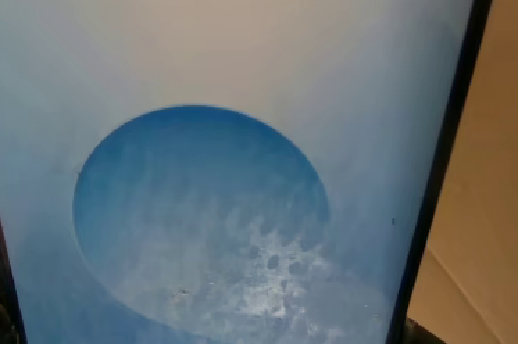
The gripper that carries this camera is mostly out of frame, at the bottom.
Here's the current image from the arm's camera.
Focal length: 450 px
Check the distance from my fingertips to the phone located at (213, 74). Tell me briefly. Estimated at 0.056 meters.
